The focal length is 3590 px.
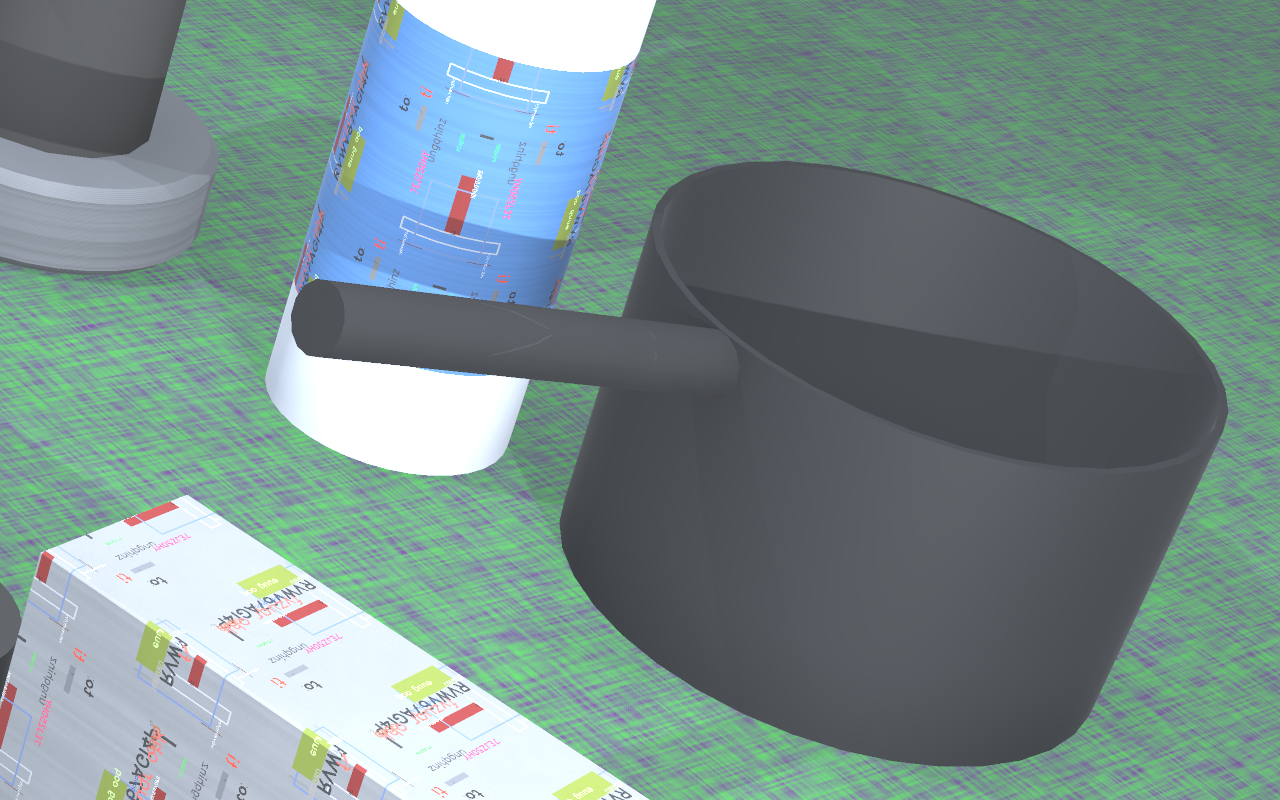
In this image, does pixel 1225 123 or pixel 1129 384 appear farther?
pixel 1225 123

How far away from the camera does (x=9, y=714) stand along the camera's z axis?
94.8 cm

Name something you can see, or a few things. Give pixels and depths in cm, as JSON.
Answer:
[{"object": "pot", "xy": [829, 502], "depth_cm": 110.8}]

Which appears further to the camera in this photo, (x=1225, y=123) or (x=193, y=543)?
(x=1225, y=123)

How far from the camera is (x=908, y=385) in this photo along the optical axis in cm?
129.8

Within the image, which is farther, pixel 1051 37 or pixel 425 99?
pixel 1051 37

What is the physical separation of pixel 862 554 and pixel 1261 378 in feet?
1.466

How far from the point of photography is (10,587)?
1081mm

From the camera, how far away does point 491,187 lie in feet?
3.829

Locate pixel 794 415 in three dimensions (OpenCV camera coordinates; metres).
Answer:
(0.047, 0.005, 1.103)

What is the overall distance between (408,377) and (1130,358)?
0.829ft

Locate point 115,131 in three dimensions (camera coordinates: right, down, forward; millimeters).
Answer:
(-186, -95, 1273)

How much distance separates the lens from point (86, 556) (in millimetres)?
931

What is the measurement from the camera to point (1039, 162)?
65.03 inches

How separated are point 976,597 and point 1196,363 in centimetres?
14.6

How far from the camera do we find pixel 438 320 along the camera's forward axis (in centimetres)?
101.4

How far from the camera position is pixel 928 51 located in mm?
1736

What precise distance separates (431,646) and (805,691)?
11.9 centimetres
